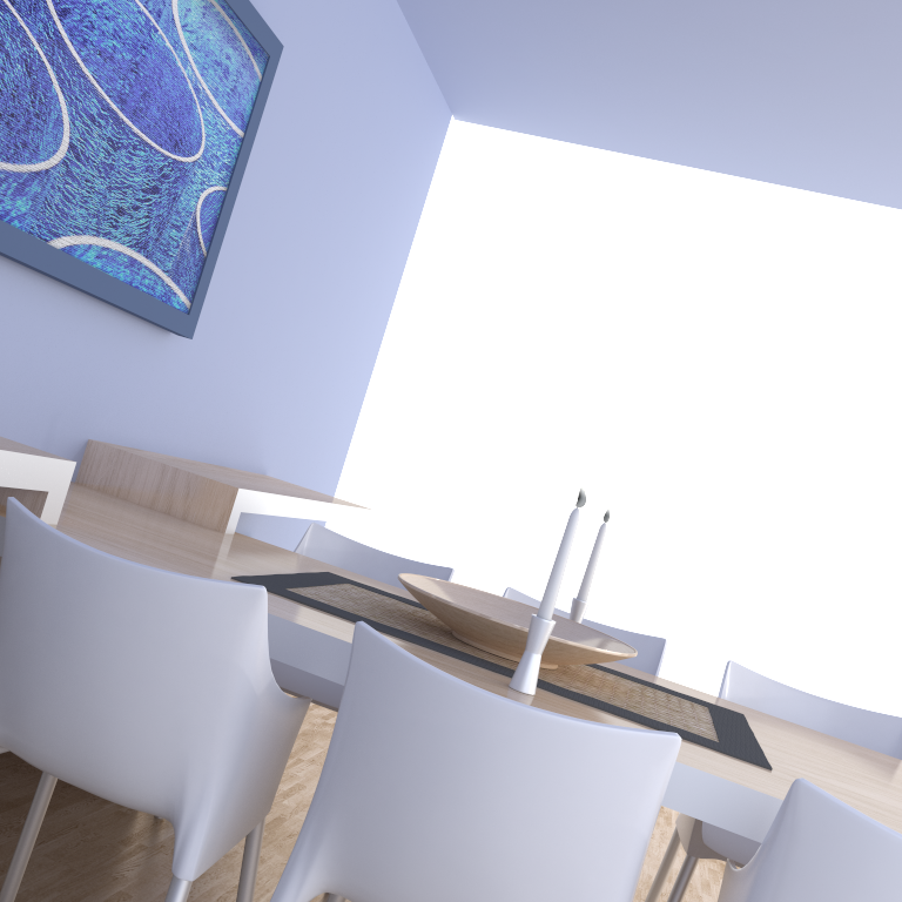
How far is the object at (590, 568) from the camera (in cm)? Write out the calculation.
Endpoints: (608, 510), (578, 622)
Actual span ≈ 27.1 cm
Span in pixels = √((608 − 578)² + (622 − 510)²) = 116 px
Focal length ≈ 1040 px
Depth = focal length × actual span / span in pixels = 1040 × 27.1 / 116 = 243.0 cm
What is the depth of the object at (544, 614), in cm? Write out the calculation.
Endpoints: (585, 493), (519, 692)
Actual span ≈ 34.1 cm
Span in pixels = √((585 − 519)² + (692 − 493)²) = 210 px
Depth = focal length × actual span / span in pixels = 1040 × 34.1 / 210 = 168.9 cm
